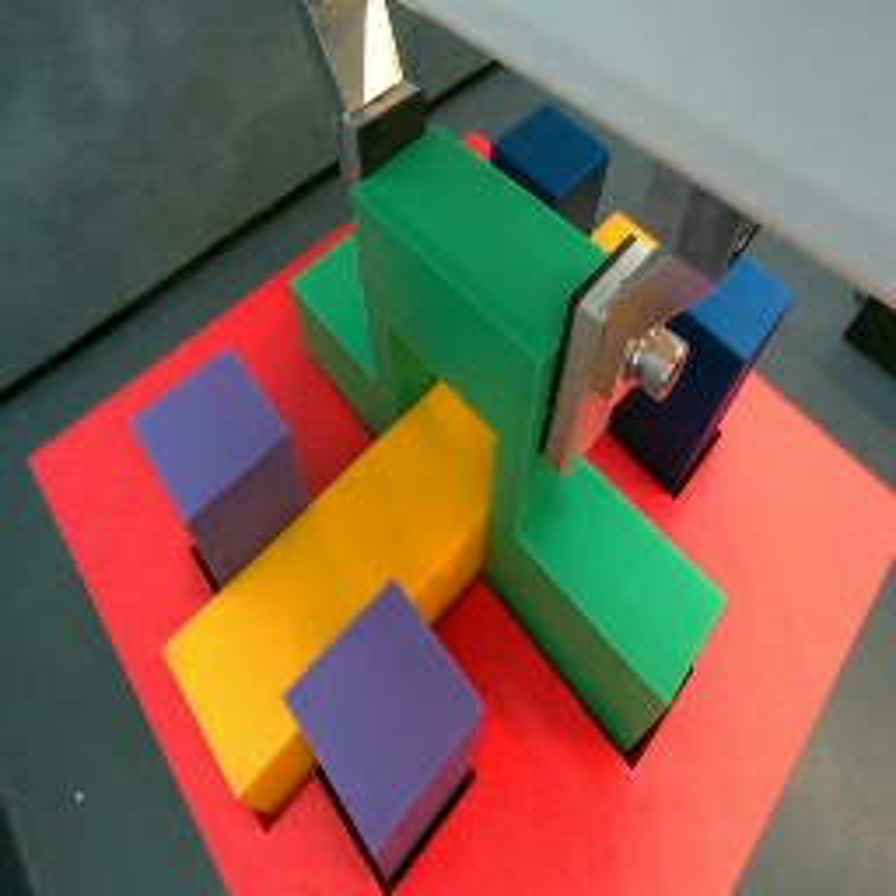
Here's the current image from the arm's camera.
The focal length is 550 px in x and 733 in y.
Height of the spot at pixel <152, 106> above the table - 5.5 cm.
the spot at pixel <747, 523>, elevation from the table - 5.3 cm.
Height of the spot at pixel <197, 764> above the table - 5.4 cm.
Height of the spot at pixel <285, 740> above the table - 8.1 cm.
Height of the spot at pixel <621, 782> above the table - 5.3 cm.
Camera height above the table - 22.2 cm.
